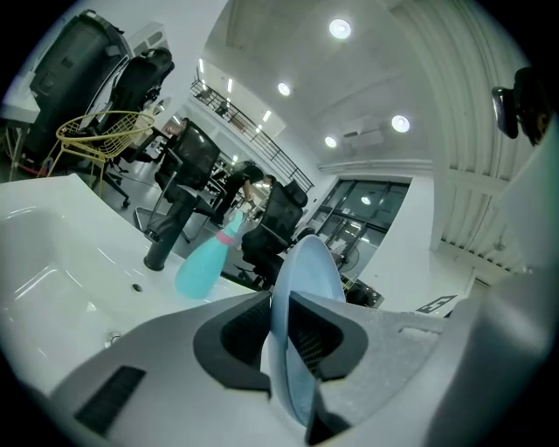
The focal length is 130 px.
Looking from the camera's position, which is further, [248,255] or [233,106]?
[233,106]

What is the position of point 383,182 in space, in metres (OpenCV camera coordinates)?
(3.751, -1.561, 3.879)

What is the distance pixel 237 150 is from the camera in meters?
4.771

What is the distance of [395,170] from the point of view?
3.333 metres

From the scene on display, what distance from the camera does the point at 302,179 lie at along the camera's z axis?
238.95 inches

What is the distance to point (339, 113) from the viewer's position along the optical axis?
12.304 ft

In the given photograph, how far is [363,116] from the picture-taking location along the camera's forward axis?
3.100 metres

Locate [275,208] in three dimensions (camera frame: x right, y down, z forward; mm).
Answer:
(-19, -149, 1119)

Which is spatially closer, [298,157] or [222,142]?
[222,142]

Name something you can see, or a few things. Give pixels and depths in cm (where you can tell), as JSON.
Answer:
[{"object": "dark tap", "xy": [169, 233]}, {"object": "teal bottle", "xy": [205, 265], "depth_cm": 22.5}, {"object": "pale blue plate", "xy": [308, 267]}]

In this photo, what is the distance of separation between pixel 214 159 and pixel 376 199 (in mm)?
4727

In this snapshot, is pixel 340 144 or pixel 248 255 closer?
pixel 248 255

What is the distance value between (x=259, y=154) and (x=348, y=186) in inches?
152.74

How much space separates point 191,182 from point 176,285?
4.115 ft

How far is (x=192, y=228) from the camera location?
1.479m

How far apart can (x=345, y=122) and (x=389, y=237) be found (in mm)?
4236

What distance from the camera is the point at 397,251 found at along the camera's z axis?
2441 millimetres

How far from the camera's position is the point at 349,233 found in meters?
3.922
